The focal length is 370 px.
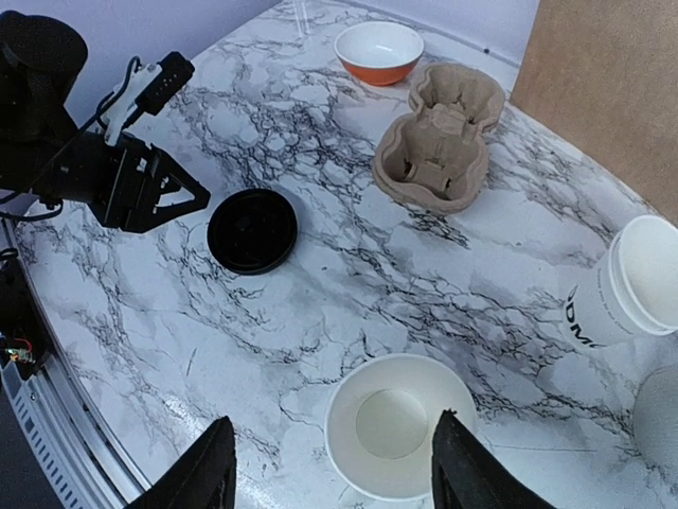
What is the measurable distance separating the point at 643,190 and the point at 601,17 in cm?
21.8

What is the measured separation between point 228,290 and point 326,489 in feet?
0.691

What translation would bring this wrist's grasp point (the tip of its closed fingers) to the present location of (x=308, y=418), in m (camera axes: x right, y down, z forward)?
(-0.020, 0.092, 0.200)

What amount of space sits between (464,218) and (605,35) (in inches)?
10.05

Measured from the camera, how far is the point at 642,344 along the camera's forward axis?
0.899 ft

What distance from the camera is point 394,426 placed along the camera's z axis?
28.1 centimetres

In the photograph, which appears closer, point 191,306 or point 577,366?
point 577,366

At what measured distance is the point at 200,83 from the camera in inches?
20.31

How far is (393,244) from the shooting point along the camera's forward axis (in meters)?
0.356

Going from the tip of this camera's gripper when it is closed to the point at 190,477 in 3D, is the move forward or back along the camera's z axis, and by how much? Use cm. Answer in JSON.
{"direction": "back", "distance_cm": 3.1}

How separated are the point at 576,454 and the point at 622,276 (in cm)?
17.8

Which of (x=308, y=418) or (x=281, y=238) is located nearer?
(x=308, y=418)

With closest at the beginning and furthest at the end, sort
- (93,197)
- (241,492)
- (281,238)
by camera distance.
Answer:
1. (93,197)
2. (241,492)
3. (281,238)

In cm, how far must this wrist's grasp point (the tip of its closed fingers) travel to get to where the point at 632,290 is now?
22.0

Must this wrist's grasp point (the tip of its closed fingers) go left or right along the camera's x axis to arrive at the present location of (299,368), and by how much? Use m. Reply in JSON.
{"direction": "left", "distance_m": 0.029}

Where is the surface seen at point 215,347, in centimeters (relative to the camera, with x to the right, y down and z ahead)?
(-11.0, 9.2, 33.1)

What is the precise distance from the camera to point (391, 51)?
453mm

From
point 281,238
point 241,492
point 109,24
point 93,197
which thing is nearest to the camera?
point 93,197

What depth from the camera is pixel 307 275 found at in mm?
352

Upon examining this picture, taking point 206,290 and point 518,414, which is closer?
point 518,414

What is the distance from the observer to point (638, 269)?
190 millimetres

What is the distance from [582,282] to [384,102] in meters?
0.321

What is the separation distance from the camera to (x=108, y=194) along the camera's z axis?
0.770 feet

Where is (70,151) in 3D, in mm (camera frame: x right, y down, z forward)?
(-182, -70, 205)

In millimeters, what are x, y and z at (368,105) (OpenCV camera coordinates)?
(49, -188, 446)

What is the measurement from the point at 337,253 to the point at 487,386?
19.0cm

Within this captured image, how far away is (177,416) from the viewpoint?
30.3 centimetres
